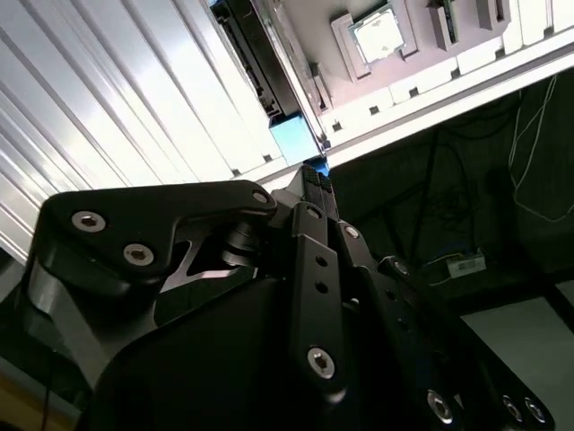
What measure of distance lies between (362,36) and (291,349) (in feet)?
0.972

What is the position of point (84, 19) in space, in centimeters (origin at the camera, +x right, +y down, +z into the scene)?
(-17.9, -17.3, 31.1)

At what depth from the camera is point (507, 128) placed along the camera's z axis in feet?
4.010

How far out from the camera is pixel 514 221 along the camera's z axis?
4.700 ft

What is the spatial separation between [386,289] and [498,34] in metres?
0.312

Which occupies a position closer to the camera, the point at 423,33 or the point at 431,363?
the point at 431,363

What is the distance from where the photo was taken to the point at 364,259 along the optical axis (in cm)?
11.7

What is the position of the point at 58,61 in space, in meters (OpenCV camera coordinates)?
(-0.215, -0.144, 0.332)

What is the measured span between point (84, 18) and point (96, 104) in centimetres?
7.8

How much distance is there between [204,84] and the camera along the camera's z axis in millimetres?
342

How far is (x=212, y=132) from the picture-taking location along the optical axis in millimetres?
369

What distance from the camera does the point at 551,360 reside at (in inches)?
57.78

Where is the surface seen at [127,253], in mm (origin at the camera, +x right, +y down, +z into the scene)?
(-32, 8, 72)

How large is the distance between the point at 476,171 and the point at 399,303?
140.5 cm

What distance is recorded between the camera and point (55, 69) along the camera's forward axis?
336 millimetres

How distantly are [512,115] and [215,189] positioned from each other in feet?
4.552

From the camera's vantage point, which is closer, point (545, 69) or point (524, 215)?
point (545, 69)

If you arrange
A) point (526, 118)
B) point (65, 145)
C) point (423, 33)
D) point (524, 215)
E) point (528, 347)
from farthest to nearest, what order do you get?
point (528, 347), point (524, 215), point (526, 118), point (65, 145), point (423, 33)

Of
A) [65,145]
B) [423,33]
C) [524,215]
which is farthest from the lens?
[524,215]

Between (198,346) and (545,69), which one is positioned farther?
(545,69)

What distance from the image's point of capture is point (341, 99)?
339 mm

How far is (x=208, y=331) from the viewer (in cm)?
6.9

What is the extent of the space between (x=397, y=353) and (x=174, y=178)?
1.199ft
